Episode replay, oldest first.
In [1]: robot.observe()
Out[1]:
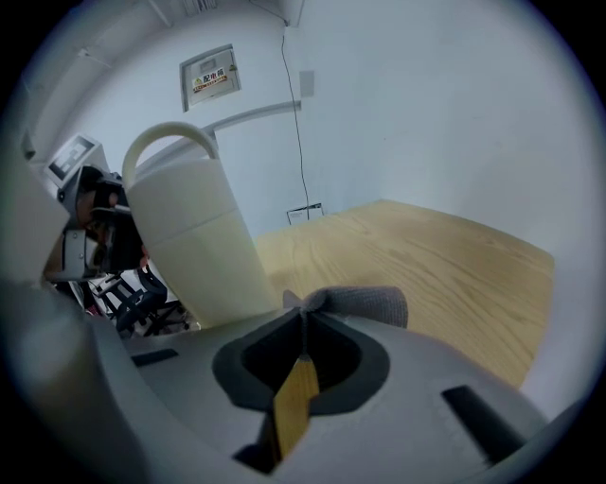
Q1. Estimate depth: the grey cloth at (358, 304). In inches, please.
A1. 3.7

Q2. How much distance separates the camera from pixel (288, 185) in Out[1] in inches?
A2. 40.2

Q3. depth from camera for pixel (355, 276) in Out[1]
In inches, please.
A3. 8.1

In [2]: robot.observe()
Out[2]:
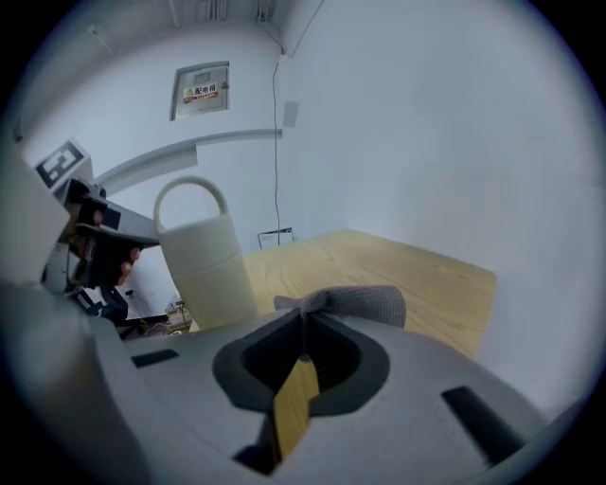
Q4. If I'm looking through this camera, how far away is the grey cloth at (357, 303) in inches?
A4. 3.7

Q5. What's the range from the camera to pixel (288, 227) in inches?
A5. 46.3

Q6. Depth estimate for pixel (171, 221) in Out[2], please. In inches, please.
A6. 34.8

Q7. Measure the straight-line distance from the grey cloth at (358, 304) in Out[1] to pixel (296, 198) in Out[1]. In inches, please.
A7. 40.9

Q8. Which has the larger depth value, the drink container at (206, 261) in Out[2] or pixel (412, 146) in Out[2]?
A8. pixel (412, 146) in Out[2]

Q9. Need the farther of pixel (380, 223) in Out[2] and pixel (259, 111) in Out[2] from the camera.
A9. pixel (259, 111) in Out[2]

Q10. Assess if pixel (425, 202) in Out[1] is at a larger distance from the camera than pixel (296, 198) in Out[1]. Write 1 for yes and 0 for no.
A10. 0

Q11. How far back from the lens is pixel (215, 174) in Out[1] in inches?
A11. 2.5

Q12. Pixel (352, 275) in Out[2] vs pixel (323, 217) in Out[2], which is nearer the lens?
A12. pixel (352, 275) in Out[2]

